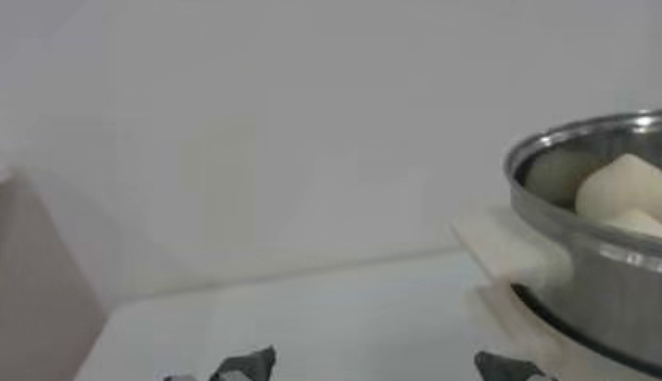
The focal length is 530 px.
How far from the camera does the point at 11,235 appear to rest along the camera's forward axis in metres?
0.679

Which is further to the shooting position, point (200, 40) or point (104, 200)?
point (104, 200)

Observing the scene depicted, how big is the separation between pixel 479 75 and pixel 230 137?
0.307 metres

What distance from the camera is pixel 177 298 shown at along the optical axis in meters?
0.690

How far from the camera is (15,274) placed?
69.7 centimetres

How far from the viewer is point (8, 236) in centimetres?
67.9

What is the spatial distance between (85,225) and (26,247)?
0.276 ft

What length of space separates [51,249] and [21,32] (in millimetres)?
262

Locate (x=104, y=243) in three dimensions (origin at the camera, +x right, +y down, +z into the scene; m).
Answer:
(-0.290, 0.068, 0.687)

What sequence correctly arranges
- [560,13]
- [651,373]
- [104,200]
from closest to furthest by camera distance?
[651,373]
[560,13]
[104,200]

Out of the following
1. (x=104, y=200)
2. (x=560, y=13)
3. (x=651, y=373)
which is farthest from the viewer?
(x=104, y=200)

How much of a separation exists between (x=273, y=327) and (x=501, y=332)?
0.329 metres

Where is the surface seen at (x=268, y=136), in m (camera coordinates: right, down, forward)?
(-0.074, -0.064, 0.647)

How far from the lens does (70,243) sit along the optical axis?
68.6cm

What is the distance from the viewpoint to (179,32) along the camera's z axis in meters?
0.603

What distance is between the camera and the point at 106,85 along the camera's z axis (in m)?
0.621

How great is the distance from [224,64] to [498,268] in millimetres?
438

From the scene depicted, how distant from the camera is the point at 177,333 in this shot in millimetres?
612

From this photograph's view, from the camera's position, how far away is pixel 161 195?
668 mm

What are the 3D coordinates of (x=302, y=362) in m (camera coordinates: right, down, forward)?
(-0.029, 0.177, 0.530)

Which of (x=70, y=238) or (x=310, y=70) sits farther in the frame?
(x=70, y=238)

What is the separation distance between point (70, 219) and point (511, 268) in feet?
1.904

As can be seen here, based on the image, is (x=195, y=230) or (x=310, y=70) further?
(x=195, y=230)
